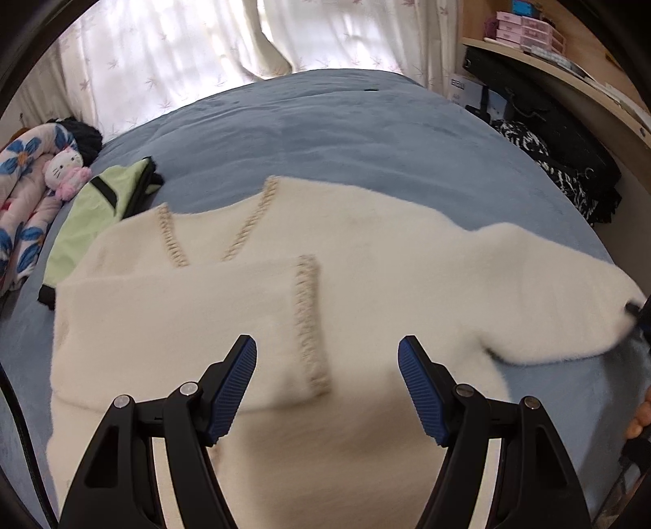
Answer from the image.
<question>Along the viewing direction, how far away is the spot at (426,393)?
Options: 53 mm | 78 mm | 115 mm</question>
<answer>78 mm</answer>
<question>Which has the lower depth value, the blue bedspread @ (325,134) or the fluffy cream cardigan @ (366,260)?
Options: the blue bedspread | the fluffy cream cardigan</question>
<answer>the fluffy cream cardigan</answer>
<question>Determine the distance from the fluffy cream cardigan @ (366,260) to the blue bedspread @ (325,134).
Options: 176 mm | 313 mm | 555 mm | 986 mm</question>
<answer>313 mm</answer>
<question>Next: the spot at (187,300) or the spot at (276,427), which is closer to the camera?
Options: the spot at (187,300) | the spot at (276,427)</question>
<answer>the spot at (276,427)</answer>
<question>How much distance separates the camera from the spot at (299,248)?
Options: 678 mm | 418 mm | 258 mm</question>
<answer>258 mm</answer>
<question>Would you say the spot at (356,151) is behind the spot at (315,390), depth-wise, from the camera's view?
Options: Yes | No</question>
<answer>Yes</answer>
<question>What distance is there between the spot at (136,193) and the spot at (276,427)?
Options: 256 mm | 158 mm | 413 mm</question>
<answer>413 mm</answer>
<question>Is the spot at (136,193) at less than 700 mm from the camera?
Options: No | Yes</question>
<answer>Yes</answer>
